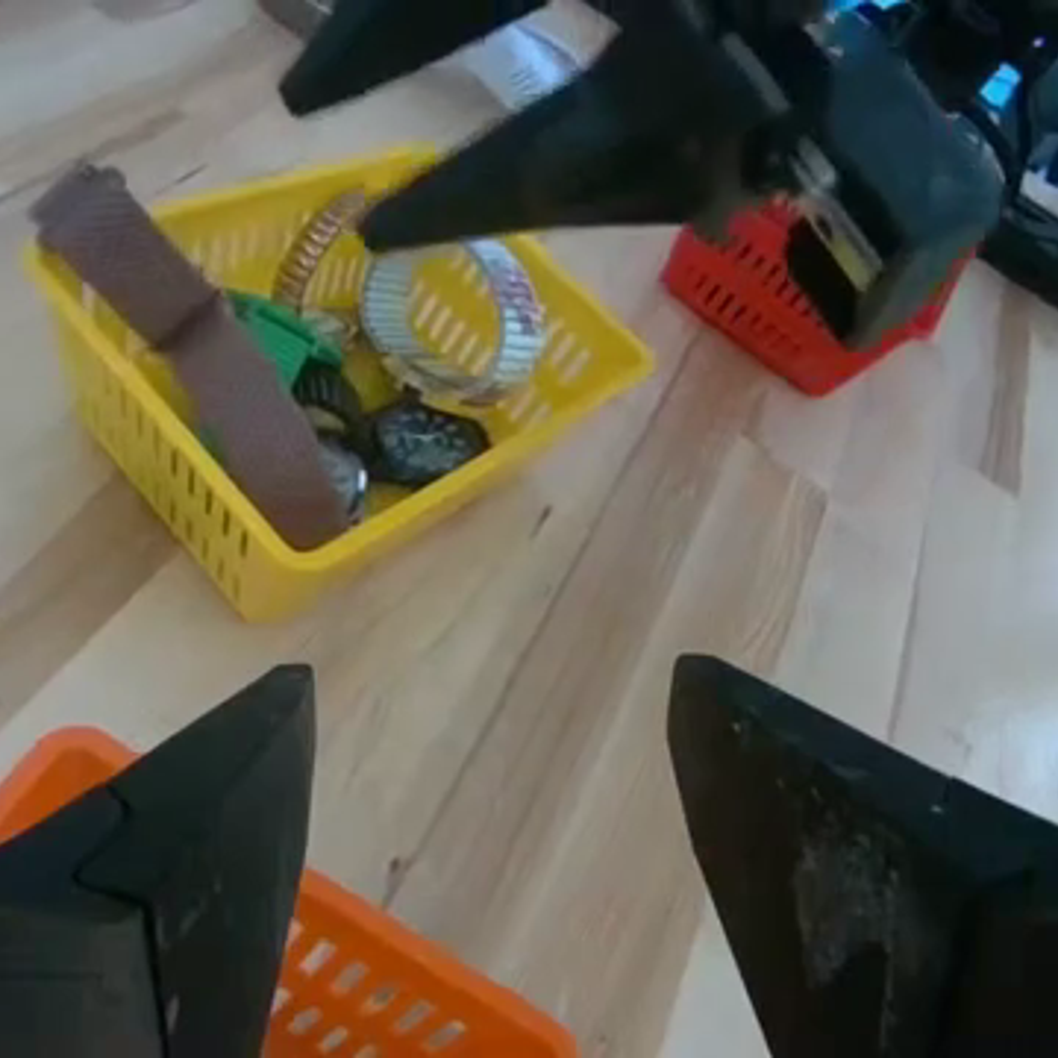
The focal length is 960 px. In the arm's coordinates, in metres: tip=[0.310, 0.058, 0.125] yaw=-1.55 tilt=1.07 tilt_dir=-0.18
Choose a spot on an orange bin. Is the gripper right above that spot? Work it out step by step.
Orange bin: at (383, 997)
Where the gripper would land: (328, 915)
Gap right in the picture ≈ 0.015 m
Gap up in the picture ≈ -0.008 m
Picture right, in the arm's axes = (cos(yaw), sin(yaw)) = (cos(-1.55), sin(-1.55)) = (0.021, -1.000)
Picture up, in the arm's axes = (-sin(yaw), cos(yaw)) = (1.000, 0.021)
Move = gap right × picture right + gap up × picture up = 0.015 × (0.021, -1.000) + (-0.008) × (1.000, 0.021) = (-0.008, -0.015) m
New position = tip + move = (0.310, 0.058) + (-0.008, -0.015) = (0.302, 0.043) m
Length of the move = √((-0.008)² + (-0.015)²) = 0.017 m
Lined up (within 0.02 m)? 0.017 < 0.02, so yes
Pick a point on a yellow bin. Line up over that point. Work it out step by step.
Yellow bin: at (230, 224)
Where the gripper would land: (328, 915)
Gap right in the picture ≈ -0.042 m
Gap up in the picture ≈ 0.193 m
Picture right, in the arm's axes = (cos(yaw), sin(yaw)) = (cos(-1.55), sin(-1.55)) = (0.021, -1.000)
Picture up, in the arm's axes = (-sin(yaw), cos(yaw)) = (1.000, 0.021)
Move = gap right × picture right + gap up × picture up = -0.042 × (0.021, -1.000) + 0.193 × (1.000, 0.021) = (0.192, 0.046) m
New position = tip + move = (0.310, 0.058) + (0.192, 0.046) = (0.502, 0.104) m
Length of the move = √(0.192² + 0.046²) = 0.197 m
Lined up before moving (within 0.02 m)? 0.197 ≥ 0.02, so no
